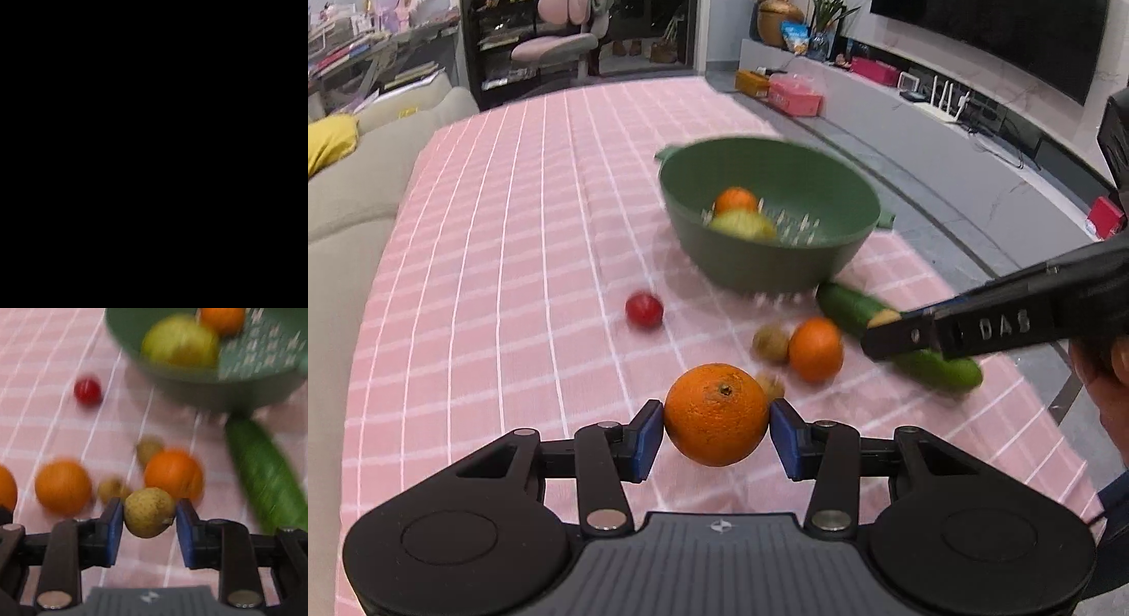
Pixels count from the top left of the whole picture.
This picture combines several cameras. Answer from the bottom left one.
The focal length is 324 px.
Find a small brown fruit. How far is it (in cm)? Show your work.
Position in the image: (147, 511)
Edges: (149, 487), (149, 538)
Size in pixels = 538 − 487 = 51 px
Real size ≈ 2.2 cm
Distance from the camera = focal length × real size ÷ size in pixels = 324 × 2.2 ÷ 51 = 14.0 cm
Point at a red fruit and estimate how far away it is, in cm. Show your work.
Position in the image: (87, 390)
Edges: (85, 376), (90, 408)
Size in pixels = √((90 − 85)² + (408 − 376)²) = 32 px
Real size ≈ 3.1 cm
Distance from the camera = focal length × real size ÷ size in pixels = 324 × 3.1 ÷ 32 = 31.4 cm
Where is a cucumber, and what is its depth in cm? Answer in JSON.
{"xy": [272, 480], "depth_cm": 19.5}
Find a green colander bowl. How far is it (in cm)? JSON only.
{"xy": [255, 389], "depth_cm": 20.7}
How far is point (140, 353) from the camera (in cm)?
27.9
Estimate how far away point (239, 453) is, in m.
0.219
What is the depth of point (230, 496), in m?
0.231
